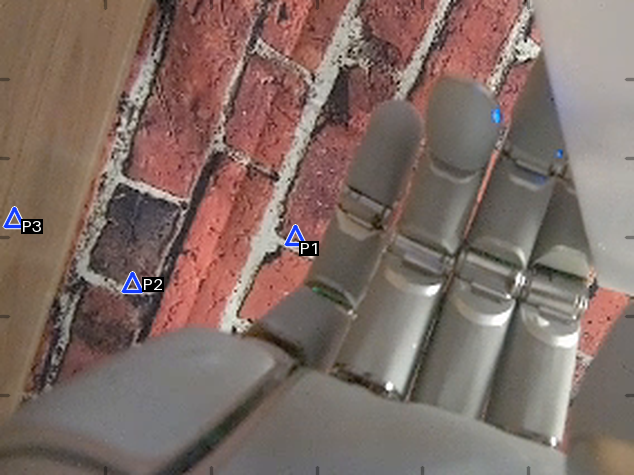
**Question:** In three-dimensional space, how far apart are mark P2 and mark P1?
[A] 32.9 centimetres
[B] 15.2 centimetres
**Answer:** B

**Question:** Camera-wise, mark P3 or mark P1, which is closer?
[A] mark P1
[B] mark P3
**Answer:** B

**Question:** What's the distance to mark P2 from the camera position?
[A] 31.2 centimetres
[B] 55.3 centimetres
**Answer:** B

